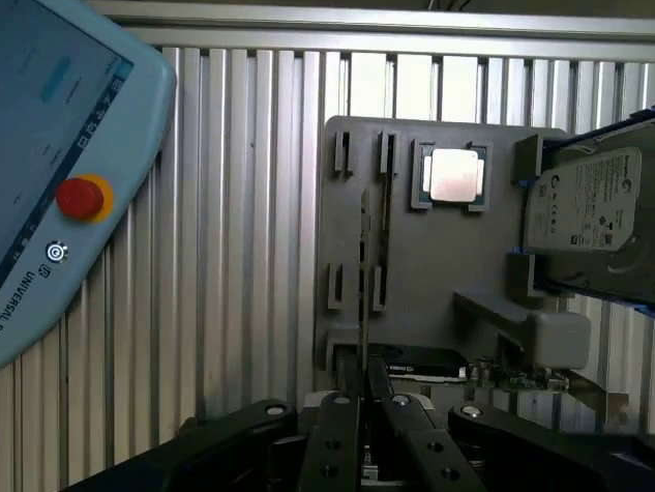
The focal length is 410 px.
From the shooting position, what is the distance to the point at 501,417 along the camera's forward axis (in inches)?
3.84

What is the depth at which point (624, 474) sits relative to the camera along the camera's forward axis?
7.4 centimetres

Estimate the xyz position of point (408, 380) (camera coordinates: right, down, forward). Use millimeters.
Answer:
(55, 92, 276)

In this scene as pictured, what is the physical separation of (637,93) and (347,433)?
41.7cm

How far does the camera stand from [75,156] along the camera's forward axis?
1.024 feet

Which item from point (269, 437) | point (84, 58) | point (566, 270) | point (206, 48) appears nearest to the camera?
point (269, 437)

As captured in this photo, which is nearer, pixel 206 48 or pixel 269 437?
pixel 269 437

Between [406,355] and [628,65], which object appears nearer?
[406,355]

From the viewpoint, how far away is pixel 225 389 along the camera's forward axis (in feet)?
1.158

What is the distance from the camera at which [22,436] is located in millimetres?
350

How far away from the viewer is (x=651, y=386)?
36.2 centimetres

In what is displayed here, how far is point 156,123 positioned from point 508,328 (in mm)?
289

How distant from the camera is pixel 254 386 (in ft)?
1.161

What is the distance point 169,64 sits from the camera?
0.317 metres

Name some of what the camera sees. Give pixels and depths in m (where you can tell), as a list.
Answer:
- processor chip (452, 176): 0.331 m
- fixture plate (433, 268): 0.347 m
- teach pendant (49, 122): 0.311 m
- ram (364, 278)
- hard drive (582, 205): 0.269 m
- worktop (256, 205): 0.352 m

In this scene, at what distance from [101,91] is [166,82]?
0.161 ft

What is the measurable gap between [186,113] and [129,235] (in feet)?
0.380

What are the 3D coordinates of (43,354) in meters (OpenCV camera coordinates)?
(-0.247, 0.095, 0.349)
